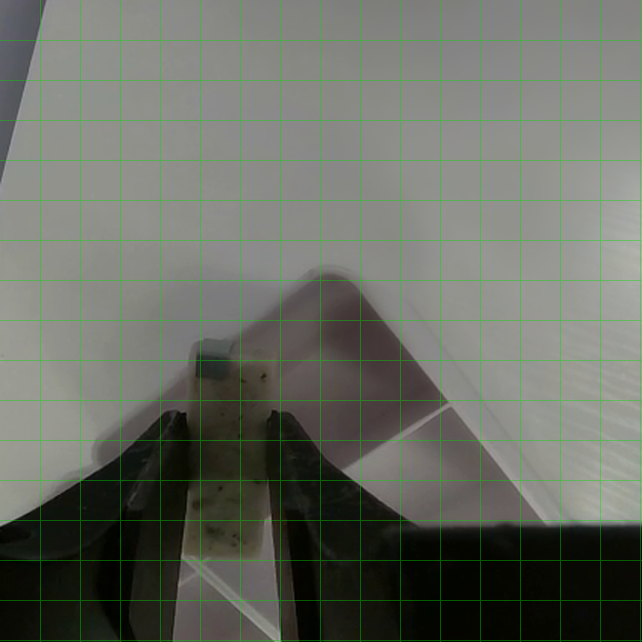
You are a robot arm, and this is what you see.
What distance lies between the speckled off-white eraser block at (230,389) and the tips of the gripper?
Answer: 0.6 inches
